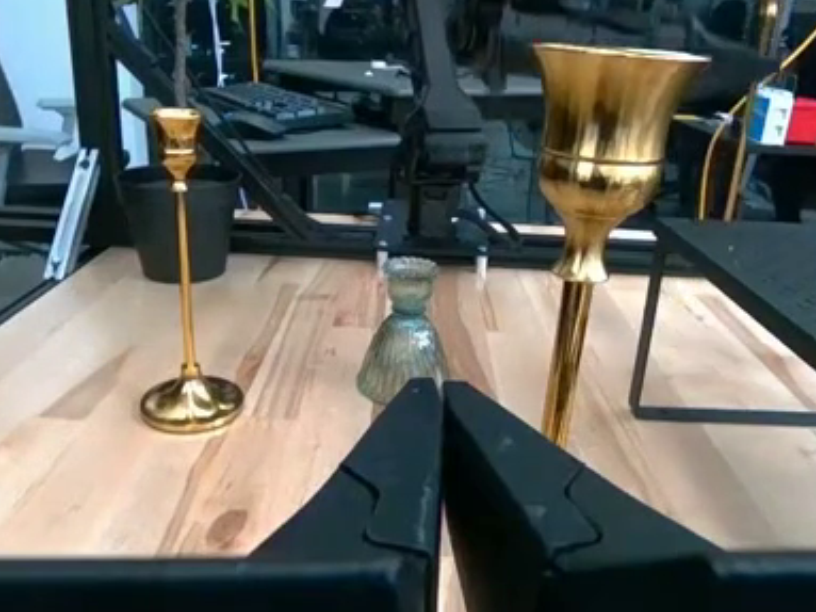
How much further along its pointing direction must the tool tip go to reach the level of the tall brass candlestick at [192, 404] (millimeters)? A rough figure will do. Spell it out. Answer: two hundred ninety-eight millimetres
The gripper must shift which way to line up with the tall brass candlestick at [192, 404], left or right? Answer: left
